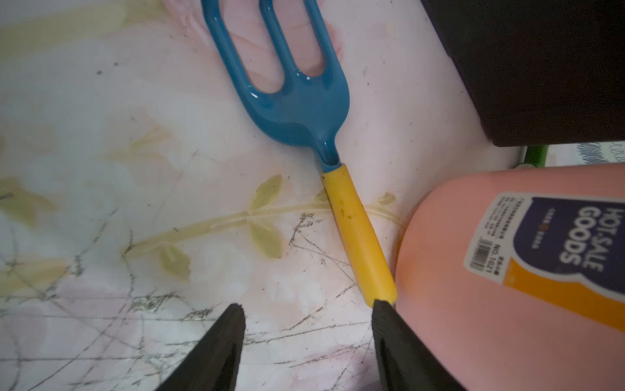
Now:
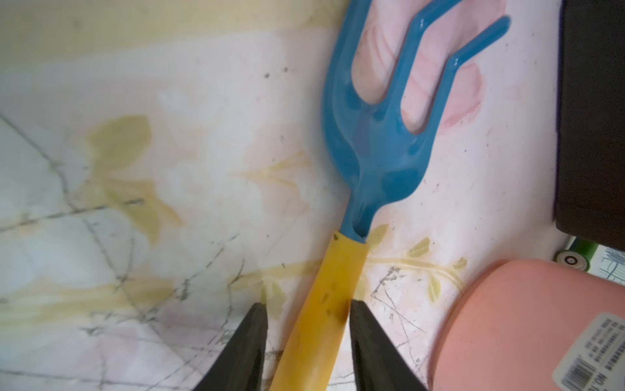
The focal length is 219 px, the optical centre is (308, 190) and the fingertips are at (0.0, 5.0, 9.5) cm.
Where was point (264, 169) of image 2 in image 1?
[125, 149]
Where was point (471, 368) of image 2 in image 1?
[412, 287]
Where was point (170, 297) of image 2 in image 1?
[65, 274]
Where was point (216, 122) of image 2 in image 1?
[62, 118]
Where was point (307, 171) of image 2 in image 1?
[171, 143]
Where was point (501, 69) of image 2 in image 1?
[352, 15]
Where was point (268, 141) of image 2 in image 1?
[119, 124]
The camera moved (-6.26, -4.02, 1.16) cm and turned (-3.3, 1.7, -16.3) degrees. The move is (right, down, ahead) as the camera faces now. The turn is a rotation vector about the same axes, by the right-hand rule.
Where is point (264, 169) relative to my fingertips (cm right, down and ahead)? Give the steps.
Match in image 1: (125, 149)
Lens distortion: small
With the camera's turn undone = (125, 149) rotated by (3.3, -1.7, 16.3) degrees = (132, 82)
Shift in x = 132 - 264 = -132 px
Pixels from centre = 132 - 308 = -176 px
Depth = (focal length · move right - pixels from centre · move ahead) / shift = (219 · (-6.26) - (-176) · 1.16) / (-132) = (-1370.94 - (-204.16)) / (-132) = -1166.78 / (-132) = 8.8 cm
Right of the camera = (x - centre x) · depth / focal length = (264 - 308) · 8.8 / 219 = -1.8 cm
Down from the camera = (y - centre y) · depth / focal length = (169 - 190) · 8.8 / 219 = -0.8 cm
From the fingertips = (right, down, depth) - fingertips = (-1.8, -0.8, 8.8) - (0.0, 5.0, 9.5) = (-1.8, -5.8, -0.7) cm
Between the fingers? no
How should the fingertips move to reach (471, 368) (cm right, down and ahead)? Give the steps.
Match in image 1: (412, 287)
Lens distortion: small
With the camera's turn undone = (412, 287) rotated by (3.3, -1.7, 16.3) degrees = (373, 295)
Shift in x = 373 - 471 = -98 px
Pixels from centre = 373 - 308 = 65 px
Depth = (focal length · move right - pixels from centre · move ahead) / shift = (219 · (-6.26) - 65 · 1.16) / (-98) = (-1370.94 - 75.4) / (-98) = -1446.34 / (-98) = 14.8 cm
Right of the camera ≈ 11.0 cm
Down from the camera ≈ 11.3 cm
From the fingertips = (right, down, depth) - fingertips = (11.0, 11.3, 14.8) - (0.0, 5.0, 9.5) = (11.0, 6.3, 5.3) cm
Between the fingers? no
